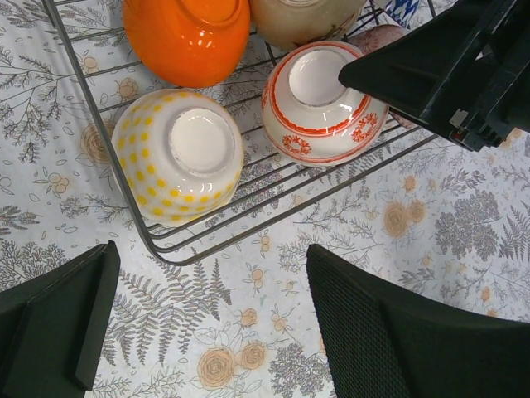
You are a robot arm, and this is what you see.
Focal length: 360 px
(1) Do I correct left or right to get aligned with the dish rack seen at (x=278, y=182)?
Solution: Right.
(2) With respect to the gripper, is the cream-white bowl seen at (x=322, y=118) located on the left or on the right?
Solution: Right.
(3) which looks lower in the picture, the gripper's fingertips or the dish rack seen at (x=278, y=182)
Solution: The gripper's fingertips.
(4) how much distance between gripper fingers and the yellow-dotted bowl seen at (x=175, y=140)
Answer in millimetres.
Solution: 132 mm.
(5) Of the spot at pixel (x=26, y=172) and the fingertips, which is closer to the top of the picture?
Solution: The spot at pixel (x=26, y=172).
